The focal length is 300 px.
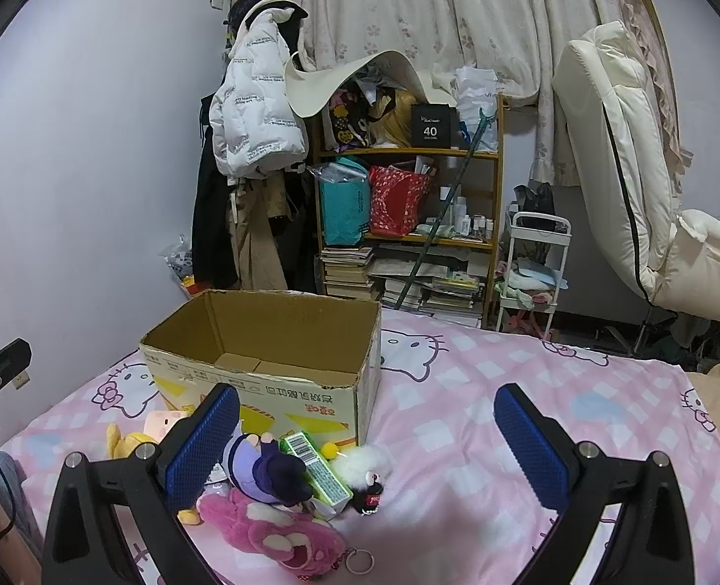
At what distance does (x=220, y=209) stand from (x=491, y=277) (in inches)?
40.88

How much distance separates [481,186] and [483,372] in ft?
3.17

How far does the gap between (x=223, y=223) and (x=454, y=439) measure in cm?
107.7

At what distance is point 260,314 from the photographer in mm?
372

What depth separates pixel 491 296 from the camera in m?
1.05

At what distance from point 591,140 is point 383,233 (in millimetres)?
785

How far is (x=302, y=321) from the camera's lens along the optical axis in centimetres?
36.3

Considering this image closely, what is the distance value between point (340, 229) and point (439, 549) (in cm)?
103.6

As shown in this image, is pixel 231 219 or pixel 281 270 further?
pixel 281 270

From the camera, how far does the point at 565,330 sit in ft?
3.88

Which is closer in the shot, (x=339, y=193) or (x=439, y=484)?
(x=439, y=484)

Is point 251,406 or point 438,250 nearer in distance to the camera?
point 251,406

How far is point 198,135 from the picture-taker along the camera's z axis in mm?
1099

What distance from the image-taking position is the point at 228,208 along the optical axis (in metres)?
1.05

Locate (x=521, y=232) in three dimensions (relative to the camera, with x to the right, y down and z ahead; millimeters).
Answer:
(467, -176, 776)

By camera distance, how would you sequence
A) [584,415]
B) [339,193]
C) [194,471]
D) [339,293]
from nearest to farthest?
1. [194,471]
2. [584,415]
3. [339,193]
4. [339,293]

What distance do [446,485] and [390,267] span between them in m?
0.96

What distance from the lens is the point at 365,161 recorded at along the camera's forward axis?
104.9cm

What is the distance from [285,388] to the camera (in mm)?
222

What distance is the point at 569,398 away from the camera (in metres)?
0.32

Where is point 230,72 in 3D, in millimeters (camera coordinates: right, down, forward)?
(-442, -749, 755)

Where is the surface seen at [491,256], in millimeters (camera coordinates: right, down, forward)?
(477, -133, 1020)

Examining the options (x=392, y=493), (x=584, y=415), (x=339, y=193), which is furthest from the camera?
(x=339, y=193)
